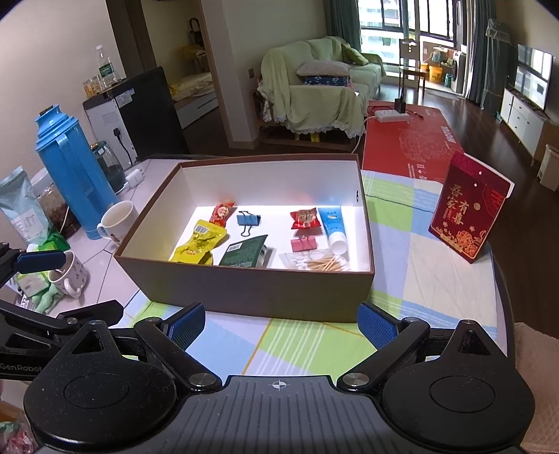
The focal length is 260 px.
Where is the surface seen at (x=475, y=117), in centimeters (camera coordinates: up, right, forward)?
(182.6, 287.7, 268.0)

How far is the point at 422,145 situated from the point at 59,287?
3.809ft

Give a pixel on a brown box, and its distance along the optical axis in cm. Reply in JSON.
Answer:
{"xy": [251, 290], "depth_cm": 30.6}

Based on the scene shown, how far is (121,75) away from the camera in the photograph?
0.892 m

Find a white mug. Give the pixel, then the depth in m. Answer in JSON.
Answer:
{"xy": [117, 218], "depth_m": 0.484}

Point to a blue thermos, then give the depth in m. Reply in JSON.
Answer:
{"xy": [73, 171], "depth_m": 0.425}

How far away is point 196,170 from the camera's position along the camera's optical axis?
48.3cm

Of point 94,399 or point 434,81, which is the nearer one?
point 94,399

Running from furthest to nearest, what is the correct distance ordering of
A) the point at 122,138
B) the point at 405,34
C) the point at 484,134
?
the point at 405,34
the point at 484,134
the point at 122,138

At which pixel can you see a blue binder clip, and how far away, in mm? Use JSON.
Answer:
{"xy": [248, 220], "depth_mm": 487}

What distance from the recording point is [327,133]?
7.049ft

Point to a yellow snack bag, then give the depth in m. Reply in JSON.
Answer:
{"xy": [197, 246], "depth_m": 0.451}

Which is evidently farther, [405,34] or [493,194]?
[405,34]

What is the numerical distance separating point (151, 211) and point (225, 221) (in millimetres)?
152

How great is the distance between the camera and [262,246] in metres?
0.400

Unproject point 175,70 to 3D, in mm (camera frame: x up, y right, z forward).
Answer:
(2975, -1790, 3547)

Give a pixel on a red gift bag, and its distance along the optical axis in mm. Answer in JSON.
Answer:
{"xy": [467, 213], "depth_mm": 330}

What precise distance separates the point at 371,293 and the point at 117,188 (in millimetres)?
726

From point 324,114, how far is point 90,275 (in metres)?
1.935

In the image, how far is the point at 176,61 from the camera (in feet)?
11.506

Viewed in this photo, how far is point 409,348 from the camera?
0.229ft

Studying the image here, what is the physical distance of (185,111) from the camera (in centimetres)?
292.3

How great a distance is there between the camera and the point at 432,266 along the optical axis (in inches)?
14.81
